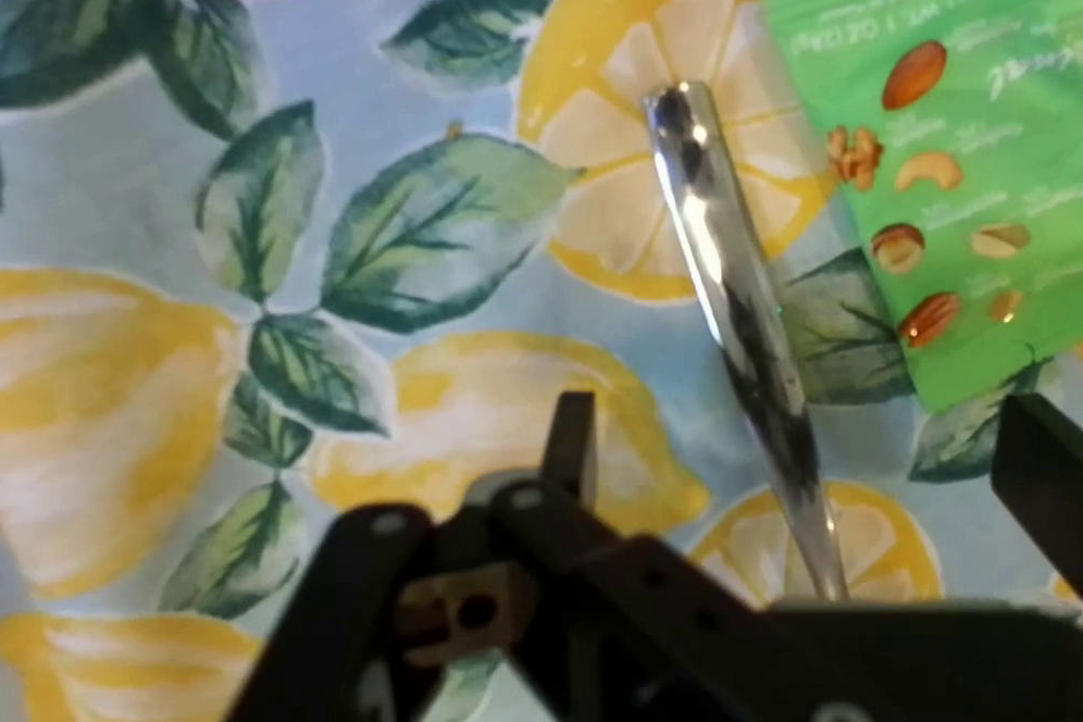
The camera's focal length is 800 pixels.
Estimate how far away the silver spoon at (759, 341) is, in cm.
18.2
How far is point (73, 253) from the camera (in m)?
0.16
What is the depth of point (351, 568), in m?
0.10
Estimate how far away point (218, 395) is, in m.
0.18
